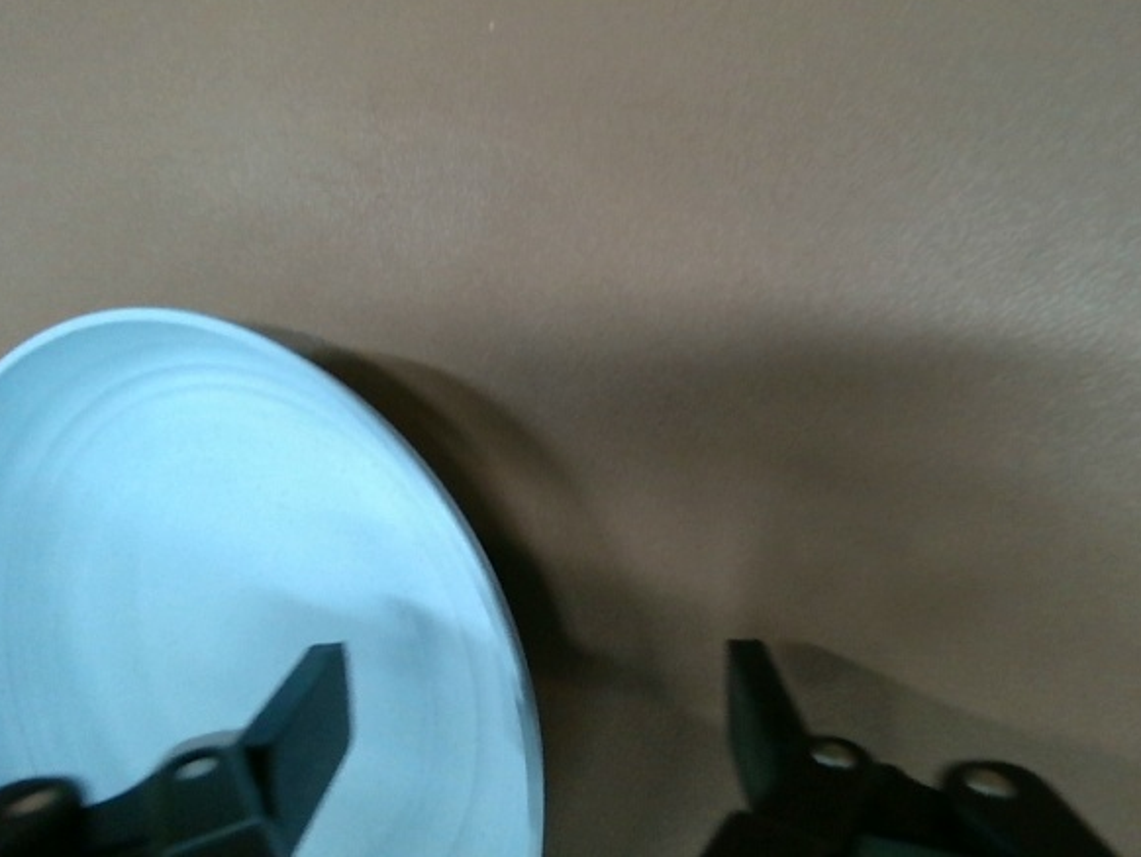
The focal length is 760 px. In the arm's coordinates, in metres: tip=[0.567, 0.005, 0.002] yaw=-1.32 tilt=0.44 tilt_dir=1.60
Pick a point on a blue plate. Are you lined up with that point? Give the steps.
Blue plate: pixel (193, 544)
Where the gripper would land: (537, 665)
Offset right in the picture: about -0.106 m
Offset up in the picture: about 0.018 m
Picture right, in the arm's axes = (cos(yaw), sin(yaw)) = (cos(-1.32), sin(-1.32)) = (0.248, -0.969)
Picture up, in the arm's axes = (-sin(yaw), cos(yaw)) = (0.969, 0.248)
Move = offset right * picture right + offset up * picture up = -0.106 * (0.248, -0.969) + 0.018 * (0.969, 0.248) = (-0.009, 0.107) m
Goal = tip + move = (0.567, 0.005) + (-0.009, 0.107) = (0.558, 0.112) m
Distance to move = sqrt((-0.009)^2 + 0.107^2) = 0.107 m
Lined up (within 0.02 m)? 0.107 >= 0.02, so no
